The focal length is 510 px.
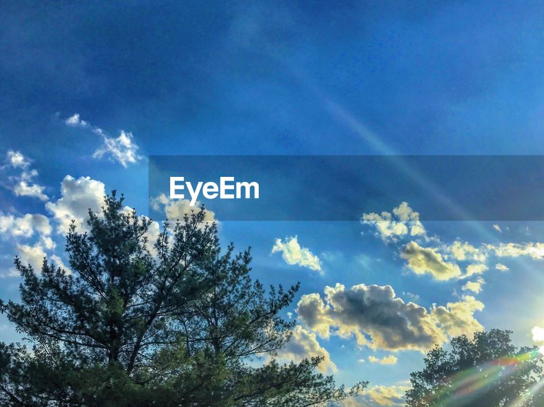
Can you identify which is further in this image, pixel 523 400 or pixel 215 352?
pixel 523 400

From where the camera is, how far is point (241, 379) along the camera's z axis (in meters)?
17.0

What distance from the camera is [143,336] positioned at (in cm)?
1691

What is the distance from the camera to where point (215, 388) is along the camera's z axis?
15601 millimetres

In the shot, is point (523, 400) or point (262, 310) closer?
point (262, 310)

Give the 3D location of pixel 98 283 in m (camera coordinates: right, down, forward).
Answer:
(-5.84, 2.72, 17.36)

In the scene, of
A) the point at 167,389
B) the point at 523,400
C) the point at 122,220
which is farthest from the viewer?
the point at 523,400

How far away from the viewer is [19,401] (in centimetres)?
1558

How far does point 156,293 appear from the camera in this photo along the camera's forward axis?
17295 mm

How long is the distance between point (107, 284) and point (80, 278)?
3.36ft

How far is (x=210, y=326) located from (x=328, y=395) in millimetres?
5039

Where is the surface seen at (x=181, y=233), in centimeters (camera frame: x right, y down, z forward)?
(-310, 105, 1763)

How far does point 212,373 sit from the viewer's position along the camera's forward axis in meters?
15.3

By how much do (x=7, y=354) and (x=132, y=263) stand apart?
4509 millimetres

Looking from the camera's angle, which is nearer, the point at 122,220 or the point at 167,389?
the point at 167,389

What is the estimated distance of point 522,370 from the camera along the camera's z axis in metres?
55.4

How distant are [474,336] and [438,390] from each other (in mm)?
7701

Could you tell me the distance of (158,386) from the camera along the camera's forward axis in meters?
15.0

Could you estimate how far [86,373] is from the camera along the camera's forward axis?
14.1 metres

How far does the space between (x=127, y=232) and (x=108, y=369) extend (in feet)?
15.9

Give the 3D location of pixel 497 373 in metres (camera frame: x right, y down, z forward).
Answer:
(23.68, 17.95, 54.85)

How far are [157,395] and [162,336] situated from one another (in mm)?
2561

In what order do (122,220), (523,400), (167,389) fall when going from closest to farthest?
(167,389)
(122,220)
(523,400)
